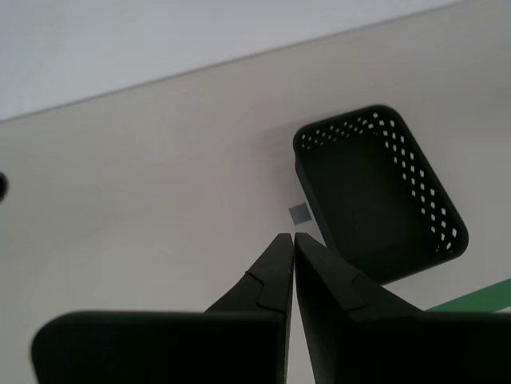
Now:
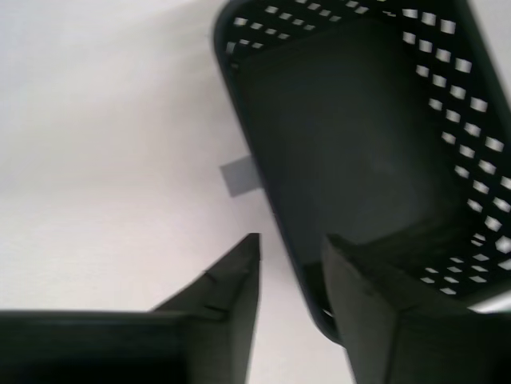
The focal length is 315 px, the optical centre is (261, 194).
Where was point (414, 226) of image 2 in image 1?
[401, 242]
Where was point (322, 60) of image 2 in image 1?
[342, 155]
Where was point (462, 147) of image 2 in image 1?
[421, 197]
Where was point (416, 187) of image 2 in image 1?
[399, 220]
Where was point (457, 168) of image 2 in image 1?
[421, 209]
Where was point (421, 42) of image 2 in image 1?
[393, 146]
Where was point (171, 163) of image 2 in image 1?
[261, 206]
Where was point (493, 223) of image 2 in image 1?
[443, 236]
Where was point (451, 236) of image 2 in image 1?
[423, 247]
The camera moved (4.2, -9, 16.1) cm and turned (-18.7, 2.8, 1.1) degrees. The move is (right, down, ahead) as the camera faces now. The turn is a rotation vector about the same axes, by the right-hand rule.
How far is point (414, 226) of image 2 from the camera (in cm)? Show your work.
Match in image 1: (401, 242)
Lens distortion: small
Without the rotation = (401, 242) rotated by (18.7, -2.8, -1.1) degrees = (383, 136)
Parallax in y = 136 - 226 = -90 px
Pixels from centre = 136 - 194 = -58 px
Depth = (focal length * move down - pixels from centre * move ahead) / parallax = (315 * (-9) - (-58) * 16.1) / (-90) = (-2835 - (-933.8)) / (-90) = -1901.2 / (-90) = 21.1 cm
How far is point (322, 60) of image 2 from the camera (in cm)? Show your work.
Match in image 1: (342, 155)
Lens distortion: small
Without the rotation = (342, 155) rotated by (18.7, -2.8, -1.1) degrees = (331, 42)
Parallax in y = 42 - 60 = -18 px
Pixels from centre = 42 - 194 = -152 px
Depth = (focal length * move down - pixels from centre * move ahead) / parallax = (315 * (-9) - (-152) * 16.1) / (-18) = (-2835 - (-2447.2)) / (-18) = -387.8 / (-18) = 21.5 cm
